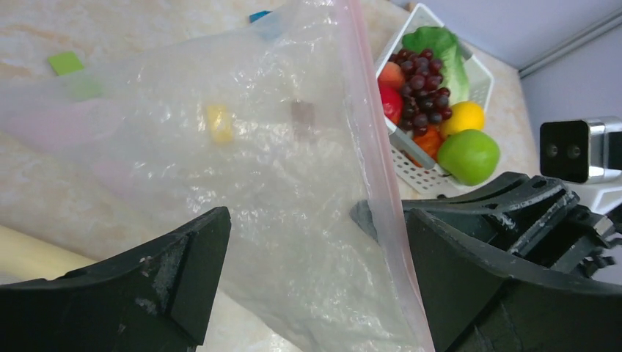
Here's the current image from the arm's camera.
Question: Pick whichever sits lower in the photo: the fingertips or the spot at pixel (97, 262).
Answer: the spot at pixel (97, 262)

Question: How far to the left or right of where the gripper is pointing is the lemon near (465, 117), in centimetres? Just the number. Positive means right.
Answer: 22.5

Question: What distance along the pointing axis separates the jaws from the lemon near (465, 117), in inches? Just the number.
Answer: 11.5

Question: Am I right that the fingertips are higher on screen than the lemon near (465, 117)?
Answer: no

